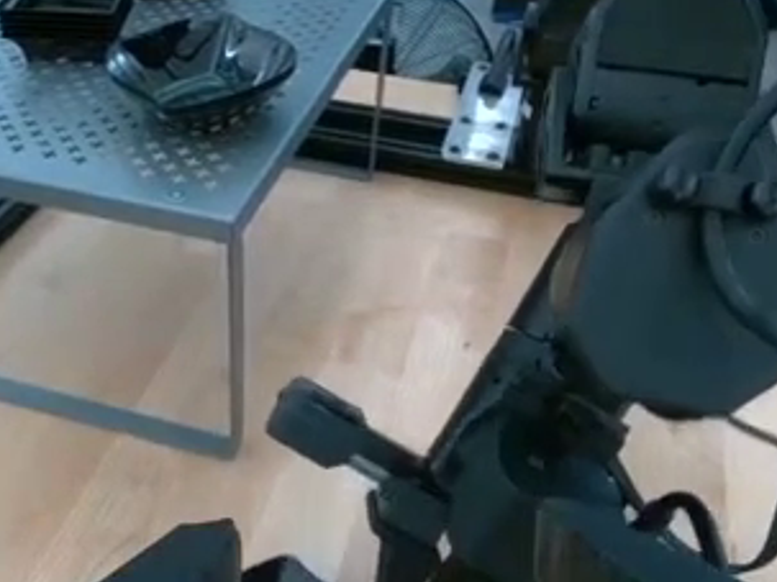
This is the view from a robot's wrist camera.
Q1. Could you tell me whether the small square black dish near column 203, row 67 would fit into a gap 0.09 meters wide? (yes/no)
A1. yes

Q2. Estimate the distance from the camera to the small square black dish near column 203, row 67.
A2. about 0.392 meters

